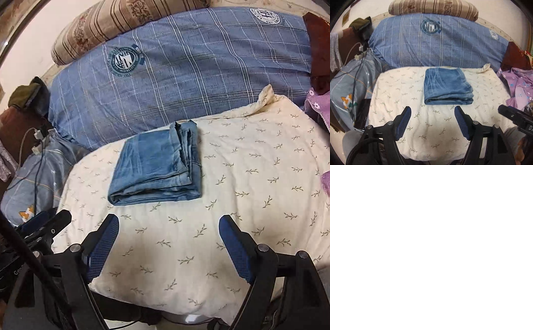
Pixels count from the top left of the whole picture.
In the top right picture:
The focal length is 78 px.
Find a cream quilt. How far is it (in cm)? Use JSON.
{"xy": [401, 96], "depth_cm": 32.7}
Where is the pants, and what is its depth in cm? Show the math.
Pixel: (447, 86)
Opposite edges: (423, 86), (471, 86)
Apparent size = 471 - 423 = 48 px
Real size ~ 20.5 cm
Distance = focal length * real size / apparent size = 78 * 20.5 / 48 = 33.3 cm
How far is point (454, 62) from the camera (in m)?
0.55
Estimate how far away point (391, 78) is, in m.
0.42
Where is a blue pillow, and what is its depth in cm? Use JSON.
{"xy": [438, 44], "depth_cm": 50.7}
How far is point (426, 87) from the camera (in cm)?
32.0
